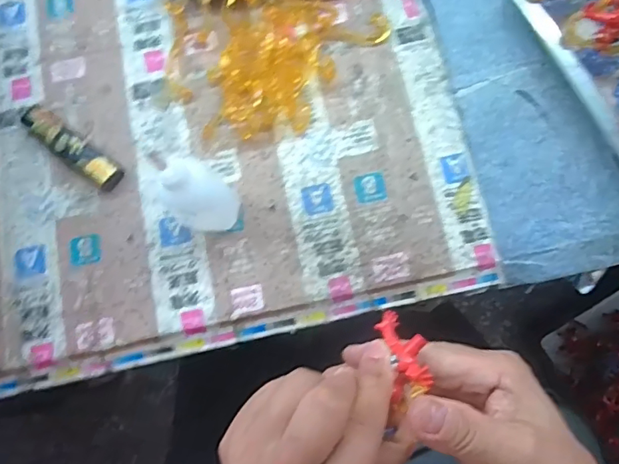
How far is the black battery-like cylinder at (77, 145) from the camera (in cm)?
35.1
